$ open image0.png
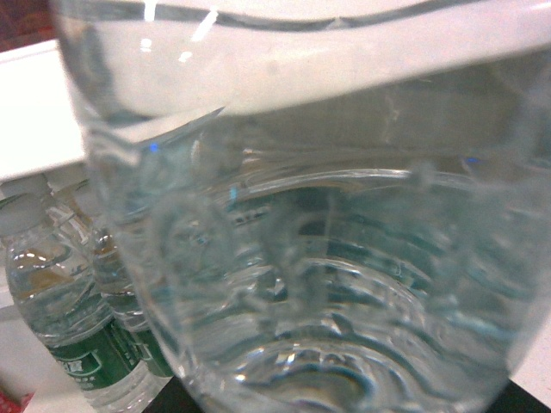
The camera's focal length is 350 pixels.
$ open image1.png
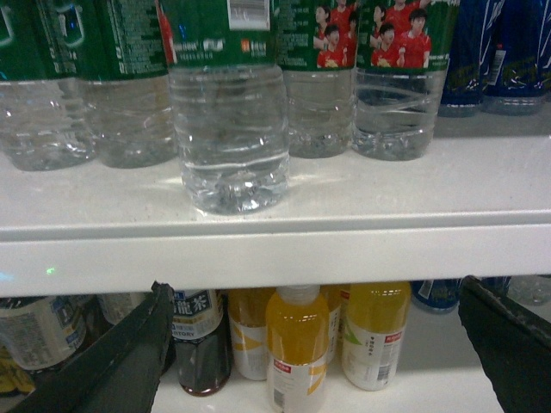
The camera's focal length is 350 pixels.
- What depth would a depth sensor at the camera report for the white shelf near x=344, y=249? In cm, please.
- 20.0 cm
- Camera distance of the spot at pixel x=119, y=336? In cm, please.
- 7.6 cm
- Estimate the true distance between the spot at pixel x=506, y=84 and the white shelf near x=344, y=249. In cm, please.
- 31.8 cm
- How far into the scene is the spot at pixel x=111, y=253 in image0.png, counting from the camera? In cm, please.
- 24.0 cm
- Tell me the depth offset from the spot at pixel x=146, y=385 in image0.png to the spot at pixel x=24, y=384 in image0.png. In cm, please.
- 31.5 cm
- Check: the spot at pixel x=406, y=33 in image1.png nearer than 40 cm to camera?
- yes
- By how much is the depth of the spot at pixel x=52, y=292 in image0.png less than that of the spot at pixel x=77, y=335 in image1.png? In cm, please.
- 10.8 cm
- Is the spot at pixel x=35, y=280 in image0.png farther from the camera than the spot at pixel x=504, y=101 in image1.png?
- no
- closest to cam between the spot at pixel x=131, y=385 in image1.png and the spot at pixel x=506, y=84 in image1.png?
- the spot at pixel x=131, y=385 in image1.png
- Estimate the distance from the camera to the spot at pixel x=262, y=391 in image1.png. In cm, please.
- 40.8 cm
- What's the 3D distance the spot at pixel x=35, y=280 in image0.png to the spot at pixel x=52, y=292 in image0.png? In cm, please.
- 1.3 cm
